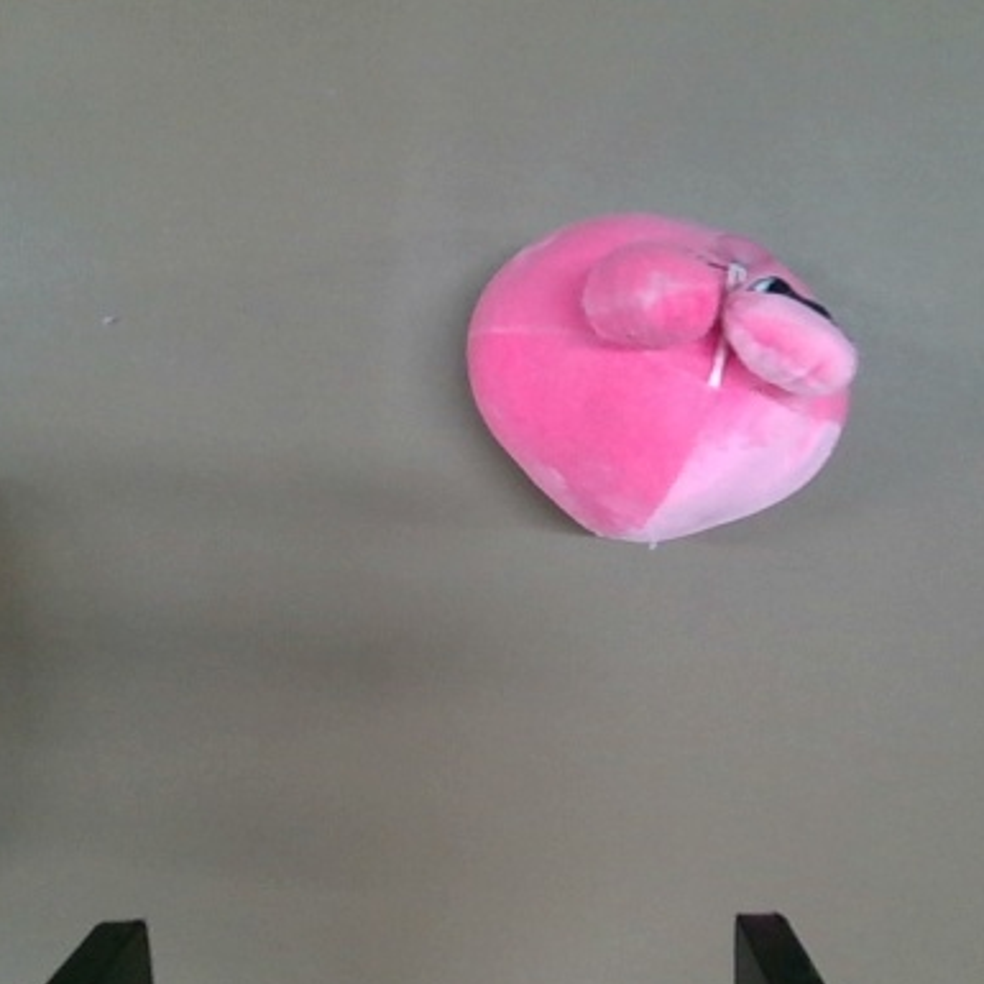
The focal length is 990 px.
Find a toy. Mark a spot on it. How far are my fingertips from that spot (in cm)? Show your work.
Where the fingertips would meet: pixel (444, 934), depth ~ 16.4 cm
Toy: pixel (660, 371), depth ~ 41.4 cm
Forward = object depth - fingertip depth = 41.4 - 16.4 = 25.0 cm
Right of the fingertips ~ 7.4 cm
Down from the fingertips ~ -14.4 cm
Distance = sqrt(forward**2 + right**2 + down**2) = sqrt(25.0**2 + 7.4**2 + (-14.4)**2) = 29.8 cm
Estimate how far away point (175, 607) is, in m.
0.588
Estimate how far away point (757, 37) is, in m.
0.514
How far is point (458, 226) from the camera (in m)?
0.539
